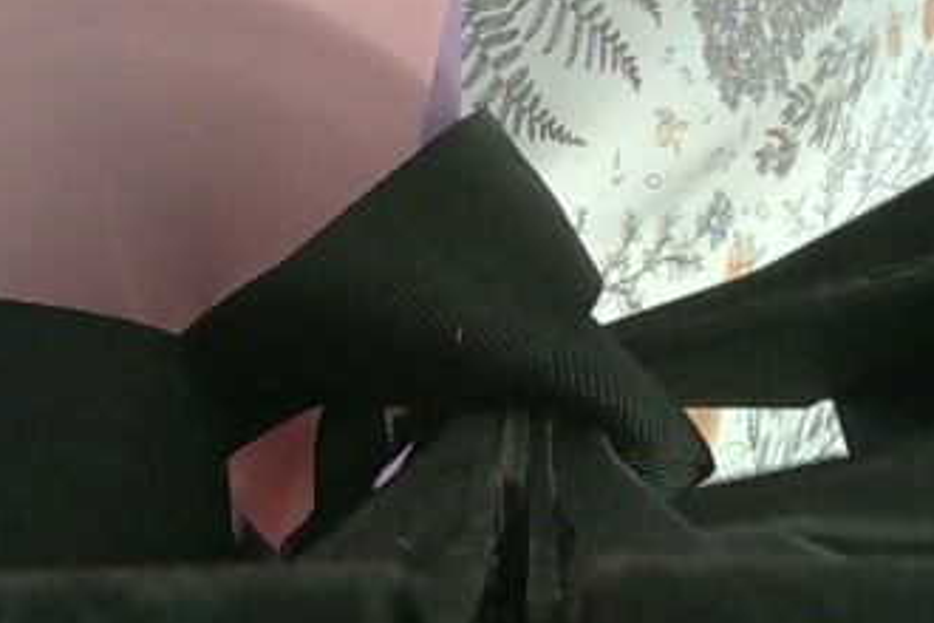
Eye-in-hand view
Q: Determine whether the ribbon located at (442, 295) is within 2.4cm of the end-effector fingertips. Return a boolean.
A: false
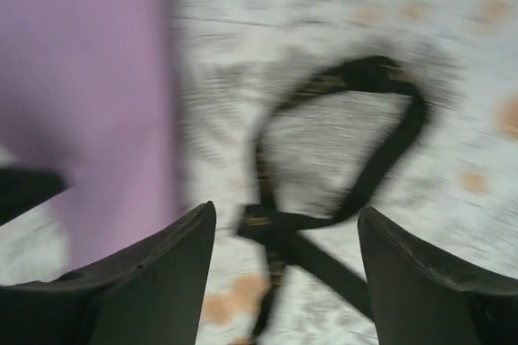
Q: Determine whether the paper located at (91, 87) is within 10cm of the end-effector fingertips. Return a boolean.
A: false
